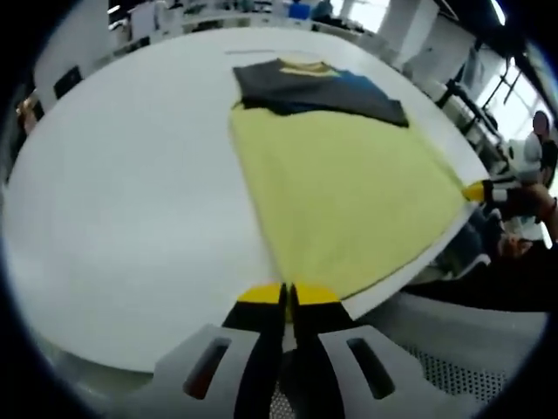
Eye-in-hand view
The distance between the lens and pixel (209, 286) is one hundred eighteen millimetres.
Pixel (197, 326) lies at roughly one hundred one millimetres from the camera.
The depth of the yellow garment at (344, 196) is one hundred sixty-seven millimetres.
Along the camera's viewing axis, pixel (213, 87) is two hundred forty millimetres out.
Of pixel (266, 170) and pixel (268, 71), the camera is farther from pixel (268, 71).
